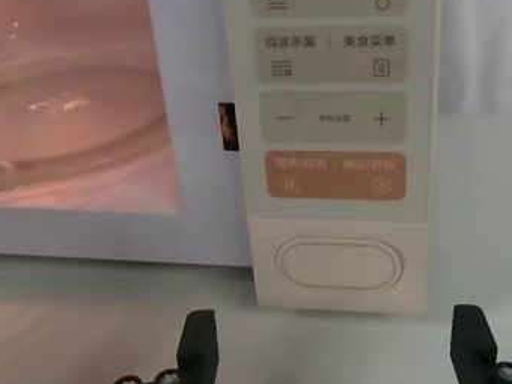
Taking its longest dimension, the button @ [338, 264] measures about 5.7 centimetres.
